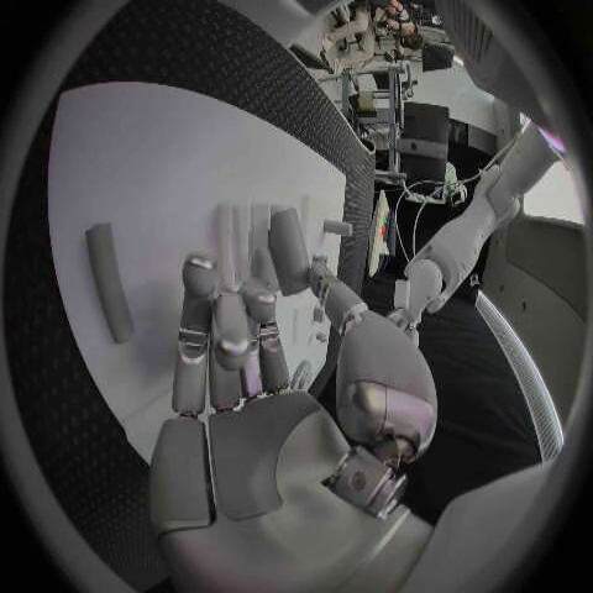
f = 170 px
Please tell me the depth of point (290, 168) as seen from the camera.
approximately 161 millimetres

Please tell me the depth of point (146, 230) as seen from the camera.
approximately 73 millimetres

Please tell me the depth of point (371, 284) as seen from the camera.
approximately 1947 millimetres

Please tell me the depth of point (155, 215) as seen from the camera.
approximately 75 millimetres

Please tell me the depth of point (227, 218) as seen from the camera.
approximately 117 millimetres

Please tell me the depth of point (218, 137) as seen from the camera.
approximately 92 millimetres

